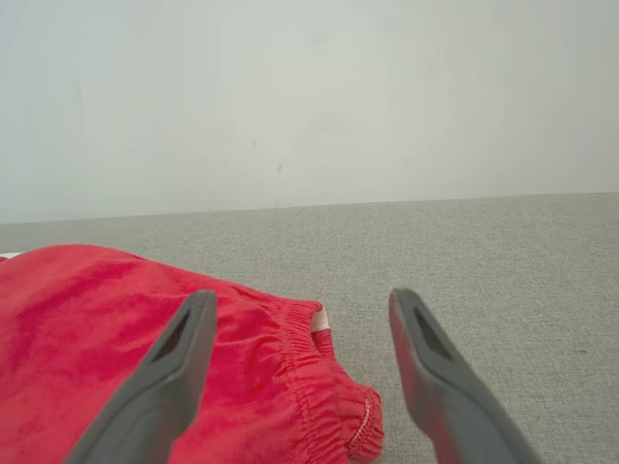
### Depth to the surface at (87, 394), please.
Roughly 174 mm from the viewpoint.

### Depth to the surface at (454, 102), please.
Roughly 559 mm from the viewpoint.

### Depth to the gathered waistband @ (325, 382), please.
Roughly 164 mm from the viewpoint.

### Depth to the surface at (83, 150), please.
Roughly 638 mm from the viewpoint.

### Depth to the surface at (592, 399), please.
Roughly 210 mm from the viewpoint.

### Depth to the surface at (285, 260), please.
Roughly 356 mm from the viewpoint.

